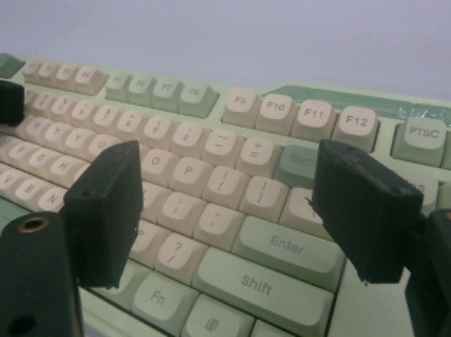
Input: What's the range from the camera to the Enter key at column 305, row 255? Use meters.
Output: Approximately 0.116 m.
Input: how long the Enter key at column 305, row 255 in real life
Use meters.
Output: Roughly 0.039 m at its longest.
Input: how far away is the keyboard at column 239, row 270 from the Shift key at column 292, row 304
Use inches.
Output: Approximately 0.9 in.
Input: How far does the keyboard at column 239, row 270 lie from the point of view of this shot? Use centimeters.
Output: I'd estimate 11.8 cm.
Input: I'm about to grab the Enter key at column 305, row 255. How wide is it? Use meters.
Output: Maybe 0.017 m.
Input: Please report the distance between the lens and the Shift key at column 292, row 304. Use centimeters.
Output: Depth: 10.7 cm.
